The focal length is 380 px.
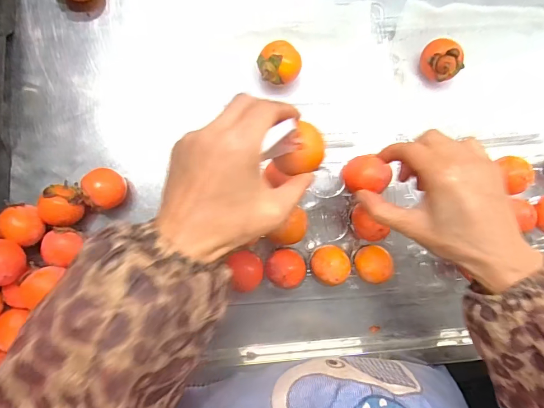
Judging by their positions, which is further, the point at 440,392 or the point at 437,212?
the point at 440,392

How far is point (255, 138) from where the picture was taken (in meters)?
0.236

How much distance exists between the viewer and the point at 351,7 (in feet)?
1.357

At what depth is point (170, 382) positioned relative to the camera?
235 mm

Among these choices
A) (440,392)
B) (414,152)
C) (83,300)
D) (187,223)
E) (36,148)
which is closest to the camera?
(83,300)

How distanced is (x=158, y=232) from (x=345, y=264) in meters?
0.200

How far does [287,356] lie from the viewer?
0.413 meters

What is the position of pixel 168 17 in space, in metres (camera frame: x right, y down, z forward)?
(-0.113, -0.204, 0.412)

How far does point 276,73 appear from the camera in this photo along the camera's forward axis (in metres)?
0.376

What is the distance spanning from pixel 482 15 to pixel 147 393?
1.553ft

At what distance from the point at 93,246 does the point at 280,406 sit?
0.193 m

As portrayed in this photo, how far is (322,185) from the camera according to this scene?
0.409 meters

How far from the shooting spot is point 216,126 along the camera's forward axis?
0.241 m

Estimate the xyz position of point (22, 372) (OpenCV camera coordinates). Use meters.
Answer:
(-0.131, 0.088, 0.198)

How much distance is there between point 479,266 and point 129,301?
0.234m

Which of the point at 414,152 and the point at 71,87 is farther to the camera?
the point at 71,87

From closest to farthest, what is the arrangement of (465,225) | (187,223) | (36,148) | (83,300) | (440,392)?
(83,300)
(187,223)
(465,225)
(440,392)
(36,148)

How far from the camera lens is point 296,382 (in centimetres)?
31.1

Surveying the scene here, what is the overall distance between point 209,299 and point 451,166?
0.630 feet

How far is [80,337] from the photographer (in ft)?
0.629

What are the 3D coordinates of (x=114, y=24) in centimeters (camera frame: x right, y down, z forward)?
(-16.9, -19.3, 40.5)

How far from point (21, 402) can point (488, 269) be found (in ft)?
1.006

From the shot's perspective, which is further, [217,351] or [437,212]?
[217,351]
